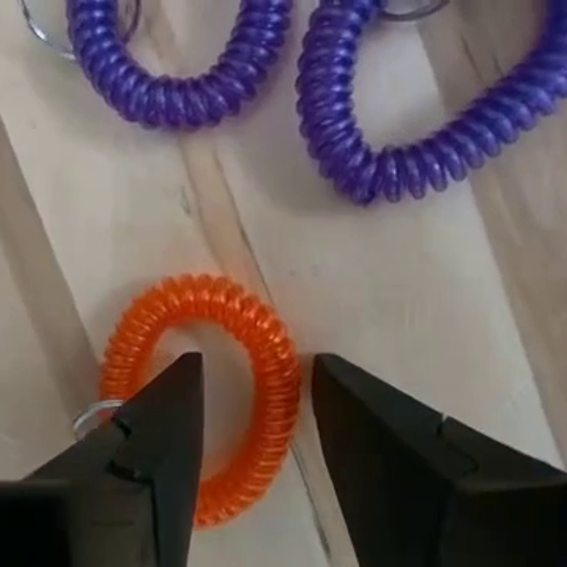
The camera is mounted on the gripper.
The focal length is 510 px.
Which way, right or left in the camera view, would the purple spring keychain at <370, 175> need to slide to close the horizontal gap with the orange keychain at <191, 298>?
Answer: Left
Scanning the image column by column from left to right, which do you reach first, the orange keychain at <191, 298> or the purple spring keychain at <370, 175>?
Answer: The orange keychain
